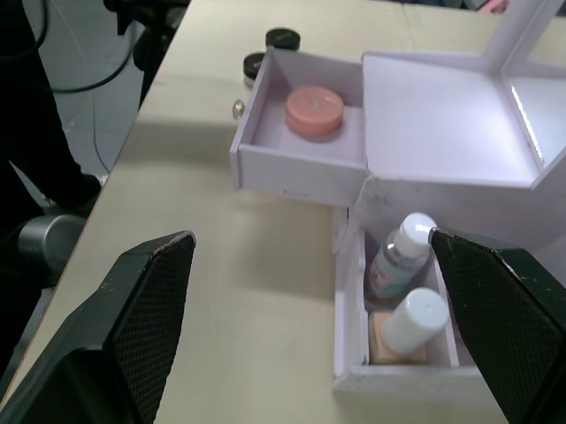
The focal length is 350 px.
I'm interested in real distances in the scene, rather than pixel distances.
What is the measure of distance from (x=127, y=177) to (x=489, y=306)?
35.4cm

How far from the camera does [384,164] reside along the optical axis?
0.748 ft

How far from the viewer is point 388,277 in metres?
0.24

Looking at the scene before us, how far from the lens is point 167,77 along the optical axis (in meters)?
0.47

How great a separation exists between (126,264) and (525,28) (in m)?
0.36

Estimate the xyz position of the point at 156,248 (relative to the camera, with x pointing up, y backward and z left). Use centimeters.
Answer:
(-0.9, -7.9, 2.9)

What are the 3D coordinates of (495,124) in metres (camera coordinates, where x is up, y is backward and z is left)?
(0.061, -0.249, -0.152)

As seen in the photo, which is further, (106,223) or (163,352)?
(106,223)

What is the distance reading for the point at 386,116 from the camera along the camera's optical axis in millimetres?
253

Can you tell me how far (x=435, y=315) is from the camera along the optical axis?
176 millimetres

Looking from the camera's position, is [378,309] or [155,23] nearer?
[378,309]

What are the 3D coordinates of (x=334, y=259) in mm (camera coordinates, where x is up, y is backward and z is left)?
(-44, -311, -44)

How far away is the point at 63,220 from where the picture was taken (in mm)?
418

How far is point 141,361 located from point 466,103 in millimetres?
281

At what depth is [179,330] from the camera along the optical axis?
87 millimetres

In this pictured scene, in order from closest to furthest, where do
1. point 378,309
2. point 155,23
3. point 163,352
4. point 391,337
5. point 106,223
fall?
point 163,352, point 391,337, point 378,309, point 106,223, point 155,23

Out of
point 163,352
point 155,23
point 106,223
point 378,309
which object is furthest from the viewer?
point 155,23

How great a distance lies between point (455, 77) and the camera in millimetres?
285

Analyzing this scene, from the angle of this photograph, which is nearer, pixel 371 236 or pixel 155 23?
pixel 371 236

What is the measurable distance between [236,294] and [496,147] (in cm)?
22.1

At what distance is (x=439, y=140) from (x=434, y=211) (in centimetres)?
4.9

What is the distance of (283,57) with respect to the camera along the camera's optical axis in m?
0.33
